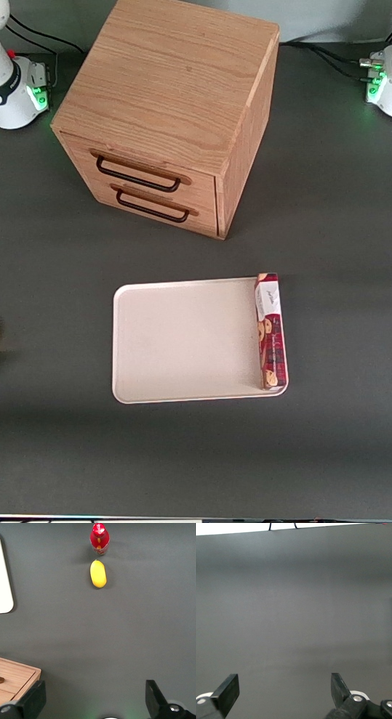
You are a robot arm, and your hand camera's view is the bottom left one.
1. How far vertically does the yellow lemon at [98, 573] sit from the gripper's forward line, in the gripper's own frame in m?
Up 0.164 meters
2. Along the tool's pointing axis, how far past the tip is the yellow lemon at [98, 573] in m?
0.401 meters
